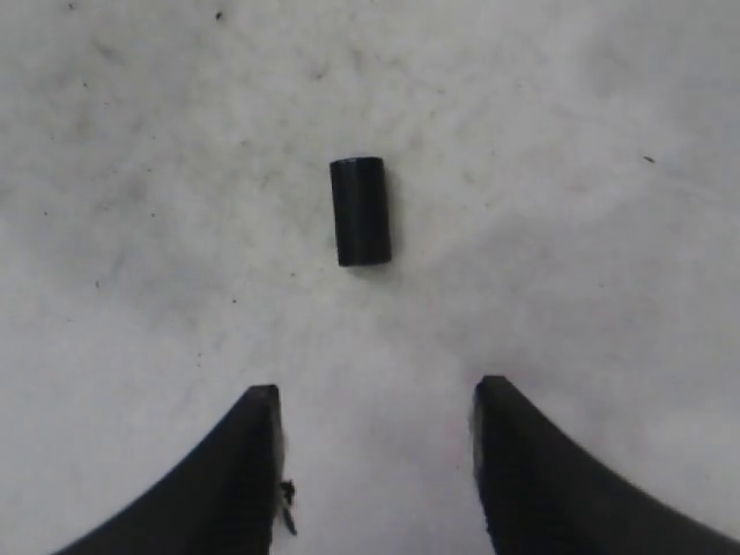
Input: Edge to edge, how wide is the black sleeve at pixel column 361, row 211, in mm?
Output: 18
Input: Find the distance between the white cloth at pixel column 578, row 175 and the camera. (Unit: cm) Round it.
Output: 19
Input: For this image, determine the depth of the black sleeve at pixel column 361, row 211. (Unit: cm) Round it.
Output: 19
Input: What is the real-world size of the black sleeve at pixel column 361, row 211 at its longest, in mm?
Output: 35
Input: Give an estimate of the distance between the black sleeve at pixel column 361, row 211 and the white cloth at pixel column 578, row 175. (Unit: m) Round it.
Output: 0.07
